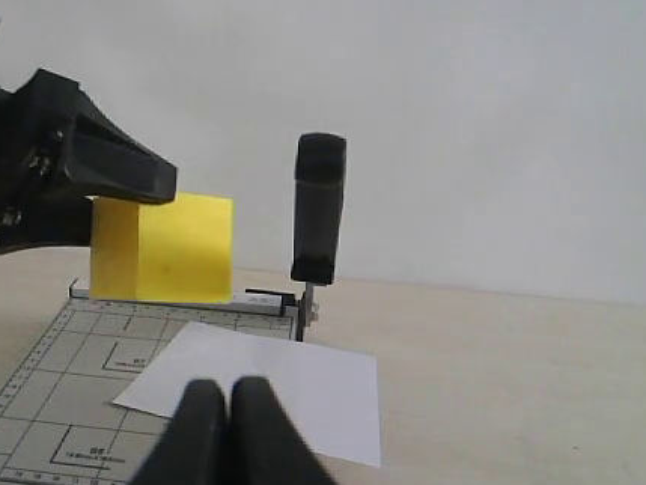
In this picture, the yellow cube @ (164, 252) is positioned, with respect to the white paper @ (326, 387), to the left.
For the white paper @ (326, 387) versus the yellow cube @ (164, 252) in the camera frame, the vertical direction is down.
